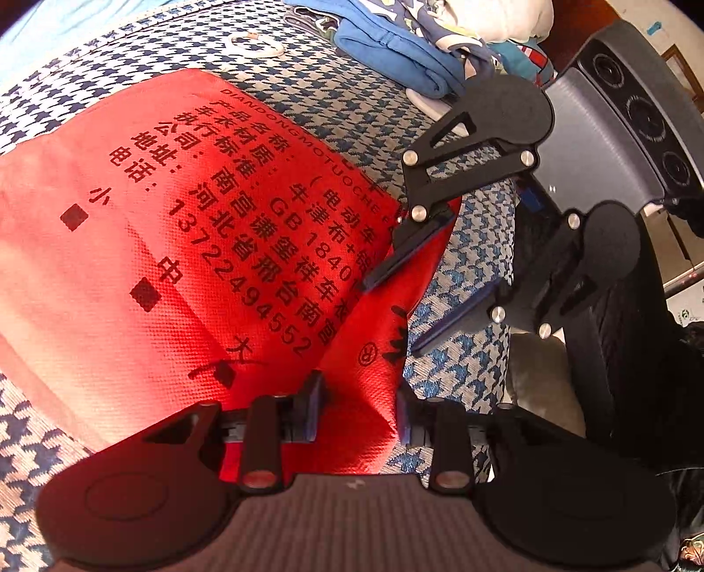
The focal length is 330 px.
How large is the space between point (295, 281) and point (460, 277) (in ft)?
0.455

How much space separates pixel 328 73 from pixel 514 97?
23.7 centimetres

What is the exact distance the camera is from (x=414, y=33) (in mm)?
305

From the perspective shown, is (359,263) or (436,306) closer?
(359,263)

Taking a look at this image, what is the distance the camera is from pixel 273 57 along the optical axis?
249 mm

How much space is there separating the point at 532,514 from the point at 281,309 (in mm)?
125

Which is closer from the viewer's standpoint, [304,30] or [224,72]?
[224,72]

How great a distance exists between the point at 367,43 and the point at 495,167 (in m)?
0.300

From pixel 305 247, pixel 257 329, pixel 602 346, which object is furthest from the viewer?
pixel 602 346

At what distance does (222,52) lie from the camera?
0.220m

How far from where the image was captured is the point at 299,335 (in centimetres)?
14.7

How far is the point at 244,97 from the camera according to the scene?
0.186 m

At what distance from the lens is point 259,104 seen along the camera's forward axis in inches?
7.44

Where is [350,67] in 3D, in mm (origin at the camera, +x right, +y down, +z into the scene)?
(-6, -273, 303)

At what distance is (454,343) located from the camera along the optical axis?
0.702 feet

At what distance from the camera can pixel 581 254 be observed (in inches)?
5.11

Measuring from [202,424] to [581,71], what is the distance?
20.2 cm

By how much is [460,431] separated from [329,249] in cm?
11.9

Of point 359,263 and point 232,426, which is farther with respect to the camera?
point 359,263

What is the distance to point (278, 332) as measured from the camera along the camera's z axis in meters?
0.140

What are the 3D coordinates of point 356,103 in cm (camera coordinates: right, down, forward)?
(0.1, -19.7, 27.6)

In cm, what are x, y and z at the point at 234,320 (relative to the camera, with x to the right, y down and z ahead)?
(-4.9, 0.6, 12.7)

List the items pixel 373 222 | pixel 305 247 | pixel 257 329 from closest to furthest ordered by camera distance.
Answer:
pixel 257 329 → pixel 305 247 → pixel 373 222
